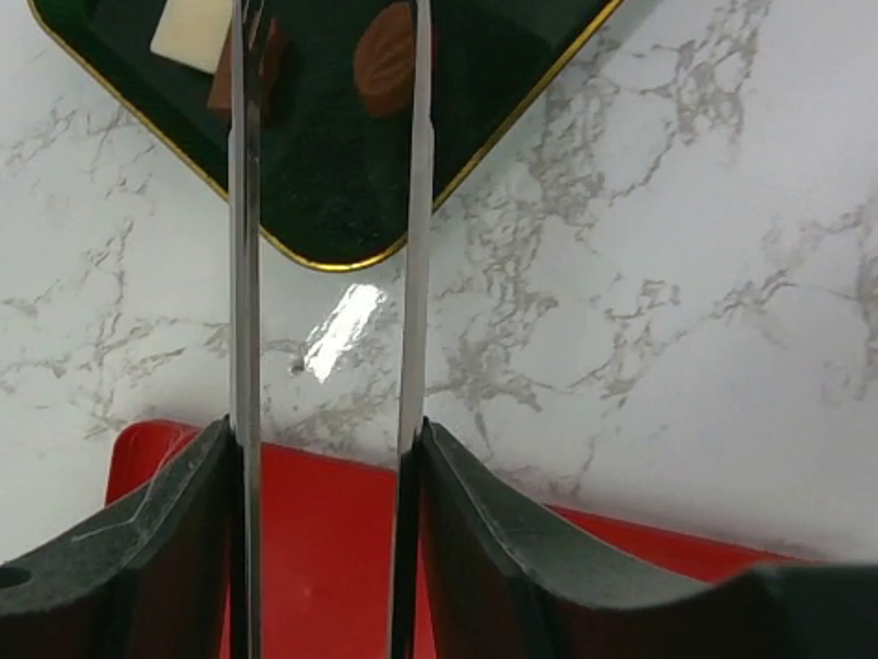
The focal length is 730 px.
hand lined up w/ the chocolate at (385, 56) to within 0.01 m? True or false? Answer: false
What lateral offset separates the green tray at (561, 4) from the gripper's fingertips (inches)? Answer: right 3.1 in
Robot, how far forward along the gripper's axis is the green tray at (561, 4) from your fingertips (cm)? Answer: 15.6 cm
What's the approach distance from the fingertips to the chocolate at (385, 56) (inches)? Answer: 5.5 in
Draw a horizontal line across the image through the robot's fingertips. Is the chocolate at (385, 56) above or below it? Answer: above
